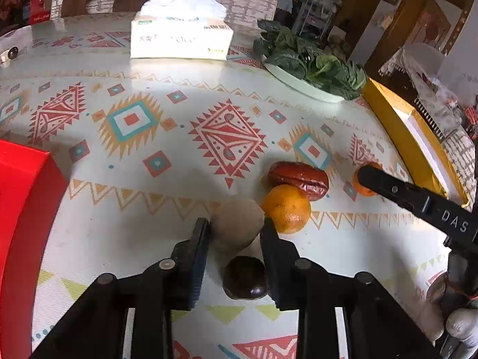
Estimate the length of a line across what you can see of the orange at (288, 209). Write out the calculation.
Actual span ~ 3.2 cm
Endpoints: (274, 187), (301, 228)
Apparent span = sqrt((301 - 274)**2 + (228 - 187)**2) = 49 px
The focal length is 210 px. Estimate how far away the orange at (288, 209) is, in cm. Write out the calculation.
Depth = focal length * actual span / apparent span = 210 * 3.2 / 49 = 13.7 cm
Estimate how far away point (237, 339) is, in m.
0.094
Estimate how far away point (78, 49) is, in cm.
23.0
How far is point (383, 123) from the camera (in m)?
0.328
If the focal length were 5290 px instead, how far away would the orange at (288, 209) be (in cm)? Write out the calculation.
Depth = focal length * actual span / apparent span = 5290 * 3.2 / 49 = 345.5 cm
